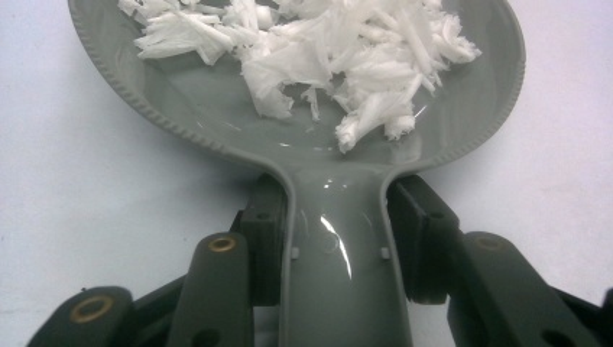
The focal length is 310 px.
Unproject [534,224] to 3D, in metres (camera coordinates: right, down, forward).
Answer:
(0.096, 0.022, 0.130)

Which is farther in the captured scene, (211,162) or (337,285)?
(211,162)

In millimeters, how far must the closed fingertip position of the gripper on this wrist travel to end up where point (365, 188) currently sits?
24

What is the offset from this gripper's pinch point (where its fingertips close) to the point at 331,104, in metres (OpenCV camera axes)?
(0.001, -0.036, 0.021)

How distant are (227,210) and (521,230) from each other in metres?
0.118

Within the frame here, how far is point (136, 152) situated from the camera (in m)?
0.120

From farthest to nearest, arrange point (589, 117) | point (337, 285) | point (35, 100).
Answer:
point (589, 117) → point (35, 100) → point (337, 285)

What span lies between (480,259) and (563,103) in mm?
152

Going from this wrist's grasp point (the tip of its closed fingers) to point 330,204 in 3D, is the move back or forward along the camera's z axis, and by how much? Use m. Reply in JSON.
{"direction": "back", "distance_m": 0.025}

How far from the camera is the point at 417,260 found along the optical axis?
0.253 ft

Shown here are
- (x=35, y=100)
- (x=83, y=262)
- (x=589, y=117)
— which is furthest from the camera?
(x=589, y=117)

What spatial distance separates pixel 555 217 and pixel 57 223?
0.632 ft

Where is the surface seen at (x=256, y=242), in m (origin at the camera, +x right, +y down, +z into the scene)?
(-0.011, 0.016, 0.074)

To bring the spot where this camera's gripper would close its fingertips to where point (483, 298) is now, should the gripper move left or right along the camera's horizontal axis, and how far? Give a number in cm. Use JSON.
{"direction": "right", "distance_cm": 2.2}

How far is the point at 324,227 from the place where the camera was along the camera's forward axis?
8.5 cm

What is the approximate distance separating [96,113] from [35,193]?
0.119 feet

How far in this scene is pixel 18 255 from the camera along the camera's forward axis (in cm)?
9.9

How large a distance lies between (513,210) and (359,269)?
3.63 inches

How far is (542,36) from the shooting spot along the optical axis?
18.7 cm

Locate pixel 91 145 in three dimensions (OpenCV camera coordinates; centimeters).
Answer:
(-8.0, -1.0, 11.7)

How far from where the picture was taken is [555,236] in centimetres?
12.9

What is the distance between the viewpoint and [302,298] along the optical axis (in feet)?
0.242

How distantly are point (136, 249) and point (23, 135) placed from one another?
0.206 ft

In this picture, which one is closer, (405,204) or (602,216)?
(405,204)

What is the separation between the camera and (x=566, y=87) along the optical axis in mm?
170

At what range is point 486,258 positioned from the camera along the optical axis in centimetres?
6.5

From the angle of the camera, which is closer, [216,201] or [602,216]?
[216,201]
